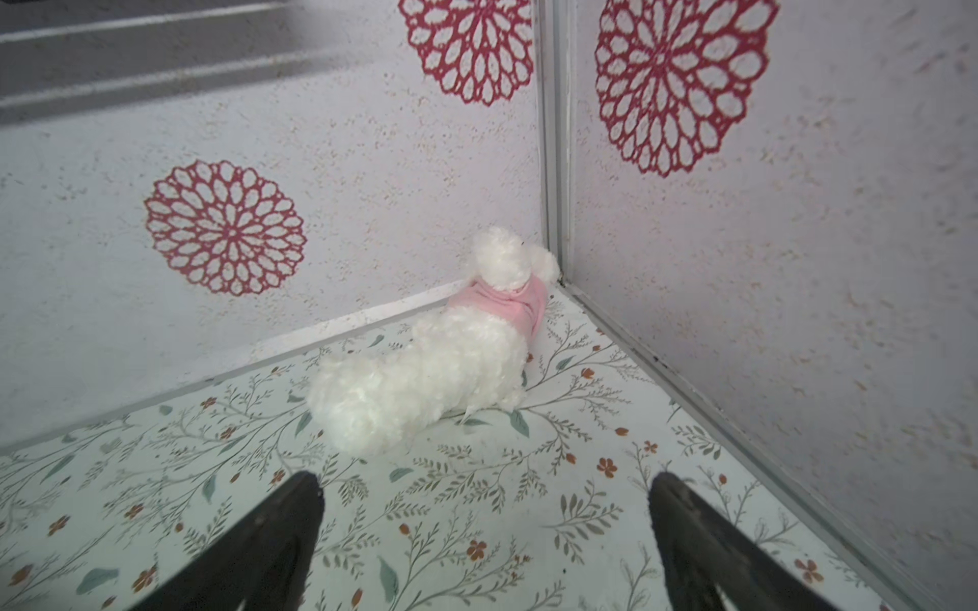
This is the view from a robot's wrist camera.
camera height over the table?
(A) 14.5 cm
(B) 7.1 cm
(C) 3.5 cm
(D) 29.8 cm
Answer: D
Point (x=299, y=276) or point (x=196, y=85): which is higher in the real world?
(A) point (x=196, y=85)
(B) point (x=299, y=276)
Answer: A
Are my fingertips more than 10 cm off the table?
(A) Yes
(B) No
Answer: A
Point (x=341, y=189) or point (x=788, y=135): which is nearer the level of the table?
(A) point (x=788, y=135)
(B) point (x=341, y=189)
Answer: B
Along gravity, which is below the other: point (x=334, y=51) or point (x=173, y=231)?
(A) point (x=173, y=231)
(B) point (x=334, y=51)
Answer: A
